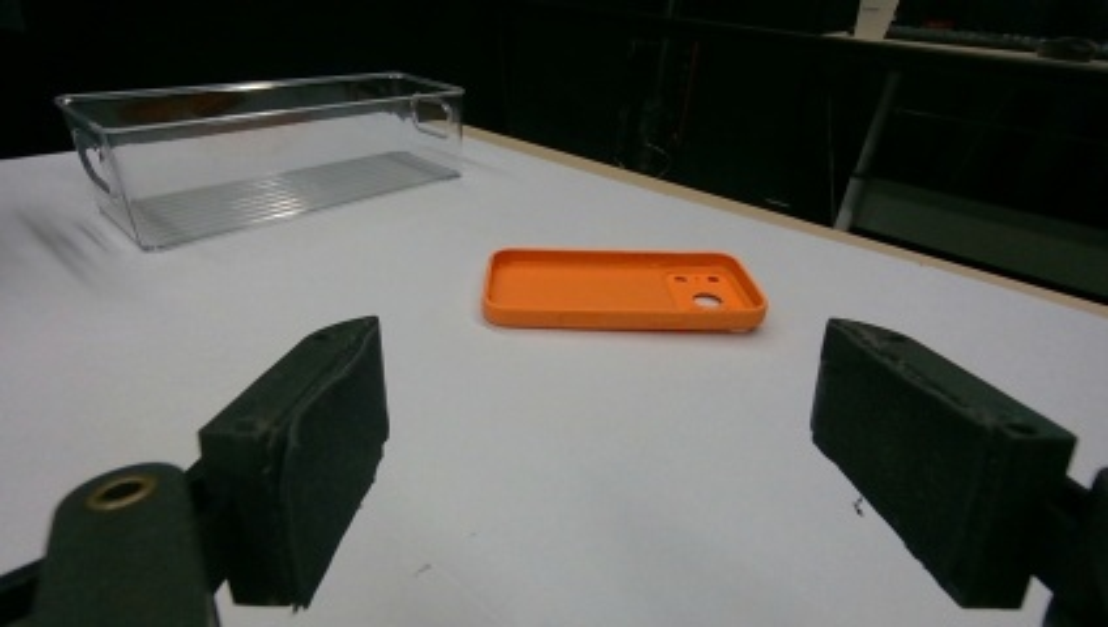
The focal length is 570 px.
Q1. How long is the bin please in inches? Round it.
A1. Around 10 in.

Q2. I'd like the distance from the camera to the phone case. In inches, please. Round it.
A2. Around 13 in.

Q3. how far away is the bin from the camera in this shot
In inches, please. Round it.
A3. Around 14 in.

